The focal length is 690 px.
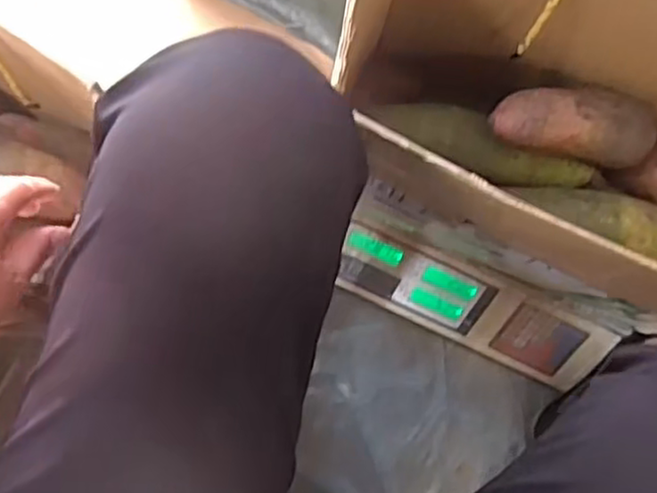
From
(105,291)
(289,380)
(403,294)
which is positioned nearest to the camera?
(105,291)

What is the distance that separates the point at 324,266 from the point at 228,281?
5.4 centimetres

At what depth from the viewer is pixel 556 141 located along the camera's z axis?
1.726 ft

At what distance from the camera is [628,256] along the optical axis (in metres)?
0.393

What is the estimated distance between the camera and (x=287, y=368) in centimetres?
37.0

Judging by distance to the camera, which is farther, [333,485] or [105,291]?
[333,485]

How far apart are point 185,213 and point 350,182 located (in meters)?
0.086

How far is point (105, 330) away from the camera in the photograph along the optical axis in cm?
32.6

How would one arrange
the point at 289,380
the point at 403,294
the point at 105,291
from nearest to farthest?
the point at 105,291 < the point at 289,380 < the point at 403,294

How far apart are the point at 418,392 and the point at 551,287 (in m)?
0.185

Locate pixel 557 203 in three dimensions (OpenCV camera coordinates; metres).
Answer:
(0.179, -0.033, 0.529)

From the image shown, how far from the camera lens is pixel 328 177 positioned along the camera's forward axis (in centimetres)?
34.7

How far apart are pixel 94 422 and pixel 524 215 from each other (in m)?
0.255

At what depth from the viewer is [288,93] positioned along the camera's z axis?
0.326 metres

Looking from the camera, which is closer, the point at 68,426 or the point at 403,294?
the point at 68,426

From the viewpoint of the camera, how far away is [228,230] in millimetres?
334

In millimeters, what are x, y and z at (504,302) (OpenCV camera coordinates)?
(180, 58, 692)

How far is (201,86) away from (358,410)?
49.6 centimetres

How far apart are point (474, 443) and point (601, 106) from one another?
1.290 feet

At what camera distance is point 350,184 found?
1.174 ft

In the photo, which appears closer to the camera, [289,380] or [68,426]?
[68,426]

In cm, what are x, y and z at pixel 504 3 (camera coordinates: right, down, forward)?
(12.8, -17.5, 49.8)

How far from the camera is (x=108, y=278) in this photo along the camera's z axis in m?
0.321
